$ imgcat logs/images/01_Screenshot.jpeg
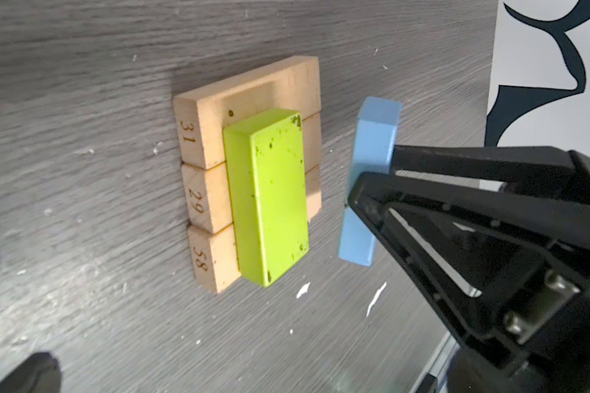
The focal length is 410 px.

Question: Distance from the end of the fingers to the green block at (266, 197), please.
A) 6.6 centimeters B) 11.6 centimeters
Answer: A)

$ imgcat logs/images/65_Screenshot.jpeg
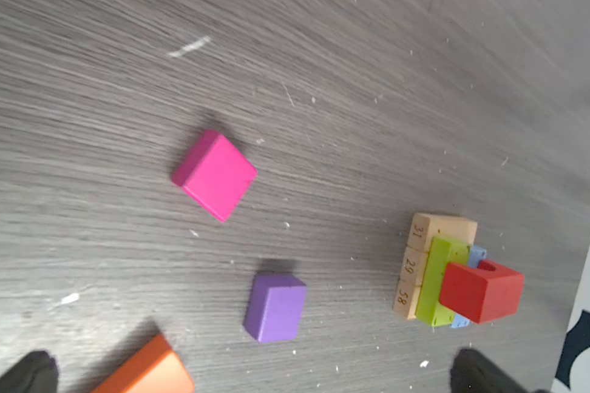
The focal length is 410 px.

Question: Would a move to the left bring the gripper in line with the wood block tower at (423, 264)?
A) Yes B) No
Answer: B)

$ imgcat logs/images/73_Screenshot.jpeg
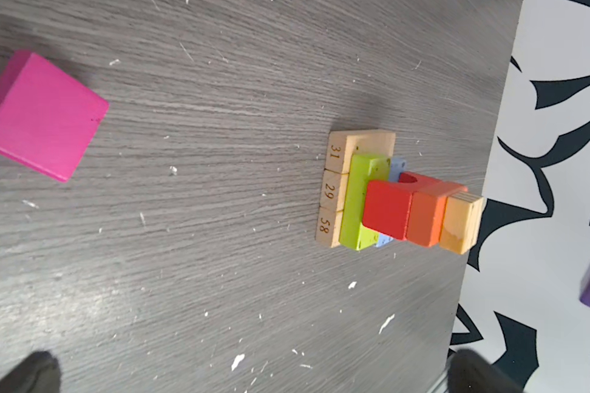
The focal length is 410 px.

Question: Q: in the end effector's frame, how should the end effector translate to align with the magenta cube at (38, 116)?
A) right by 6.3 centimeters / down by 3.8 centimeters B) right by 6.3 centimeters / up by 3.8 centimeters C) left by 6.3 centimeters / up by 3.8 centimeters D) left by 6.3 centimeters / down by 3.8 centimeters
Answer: C)

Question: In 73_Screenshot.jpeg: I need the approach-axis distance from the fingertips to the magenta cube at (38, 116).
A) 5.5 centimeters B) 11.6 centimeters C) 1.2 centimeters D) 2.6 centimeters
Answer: A)

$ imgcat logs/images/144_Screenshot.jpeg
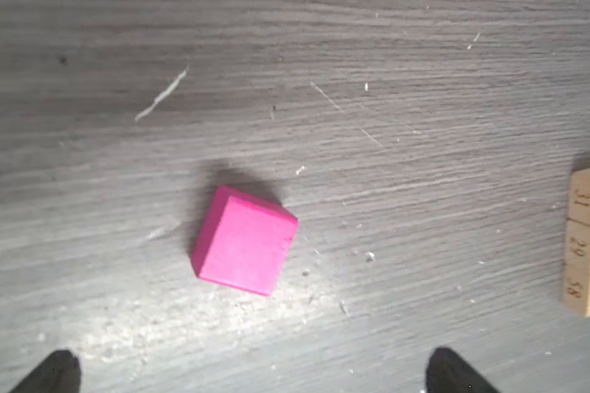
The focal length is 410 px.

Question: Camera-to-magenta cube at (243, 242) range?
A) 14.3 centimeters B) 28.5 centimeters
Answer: A)

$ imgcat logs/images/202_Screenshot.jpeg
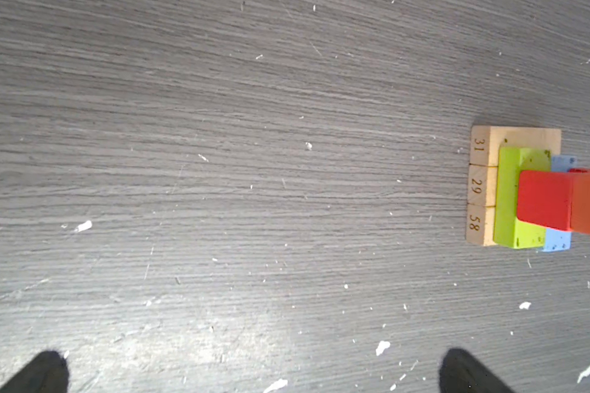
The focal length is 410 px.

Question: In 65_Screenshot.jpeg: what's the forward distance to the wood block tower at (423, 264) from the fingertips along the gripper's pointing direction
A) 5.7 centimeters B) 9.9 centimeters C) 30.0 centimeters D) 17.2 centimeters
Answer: D)

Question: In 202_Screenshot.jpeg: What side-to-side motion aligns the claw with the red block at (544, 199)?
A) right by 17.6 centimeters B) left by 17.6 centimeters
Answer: A)

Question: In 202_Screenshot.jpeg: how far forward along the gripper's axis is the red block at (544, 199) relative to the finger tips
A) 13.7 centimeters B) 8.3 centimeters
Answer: A)

